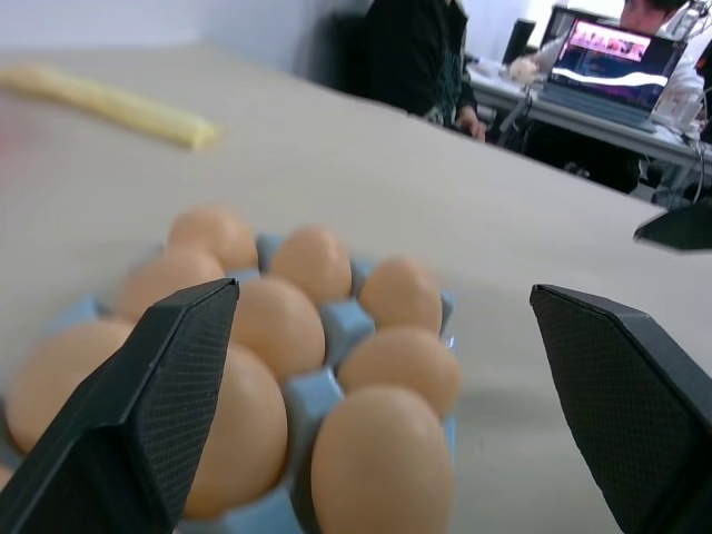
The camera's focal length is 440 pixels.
In this picture, how far from the camera is the surface at (x=554, y=304)? Answer in cm. Answer in a sentence.
The range from the camera to the surface at (x=554, y=304) is 9.4 cm.
Depth of the surface at (x=168, y=346) from the viewer? Answer in cm. Answer in a sentence.
As far as I can tell, the surface at (x=168, y=346) is 6.7 cm from the camera.
Does the camera see the surface at (x=404, y=329) at a greater distance than the surface at (x=254, y=433)?
Yes
